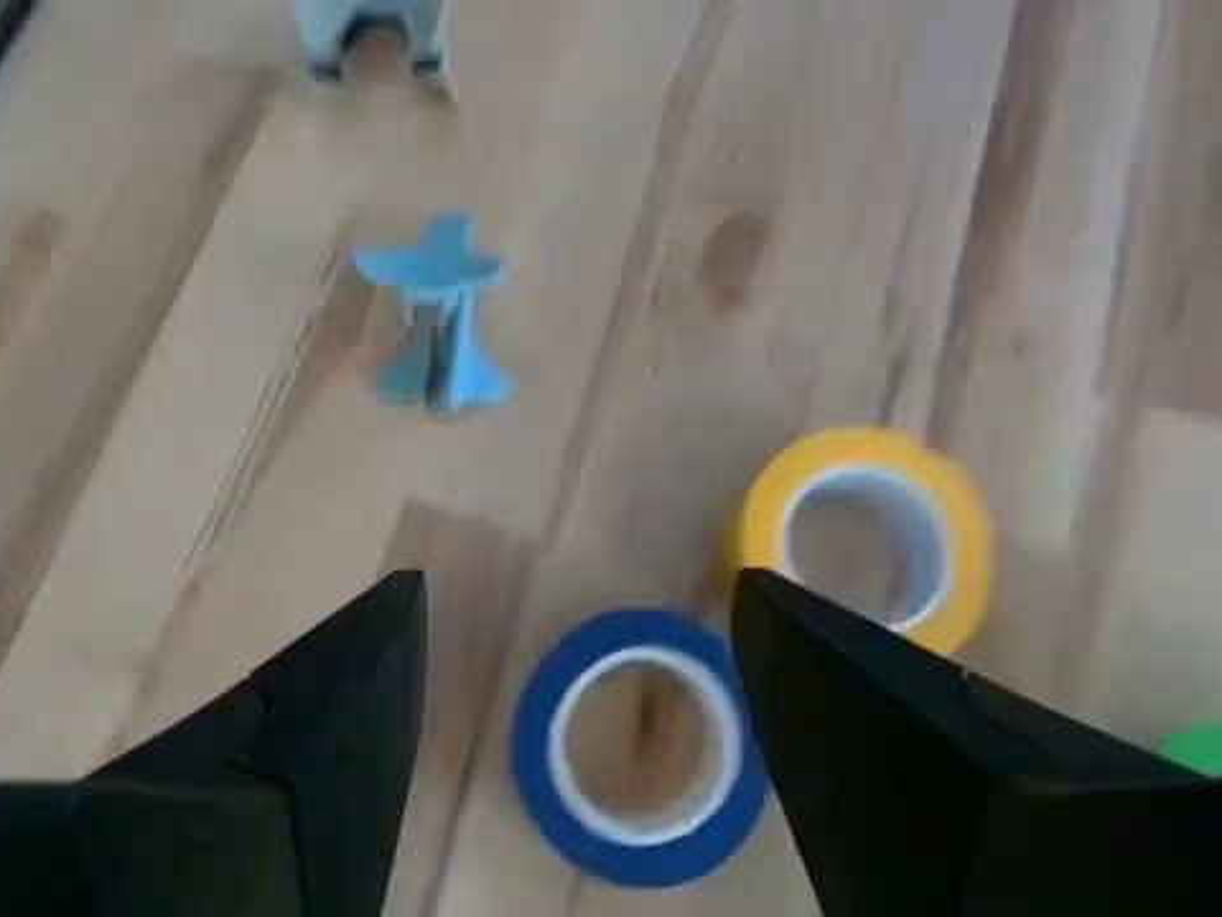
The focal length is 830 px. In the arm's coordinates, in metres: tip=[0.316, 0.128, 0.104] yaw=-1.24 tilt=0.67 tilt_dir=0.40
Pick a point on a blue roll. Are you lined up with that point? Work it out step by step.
Blue roll: at (632, 742)
Going straight down, the gripper lands at: (582, 656)
Gap right in the image ≈ 0.013 m
Gap up in the image ≈ -0.020 m
Image right, in the arm's axes = (cos(yaw), sin(yaw)) = (cos(-1.24), sin(-1.24)) = (0.325, -0.946)
Image up, in the arm's axes = (-sin(yaw), cos(yaw)) = (0.946, 0.325)
Move = gap right · image right + gap up · image up = 0.013 · (0.325, -0.946) + (-0.020) · (0.946, 0.325) = (-0.015, -0.019) m
Goal = tip + move = (0.316, 0.128) + (-0.015, -0.019) = (0.301, 0.109) m
Distance to move = √((-0.015)² + (-0.019)²) = 0.024 m
Lined up (within 0.02 m)? 0.024 ≥ 0.02, so no
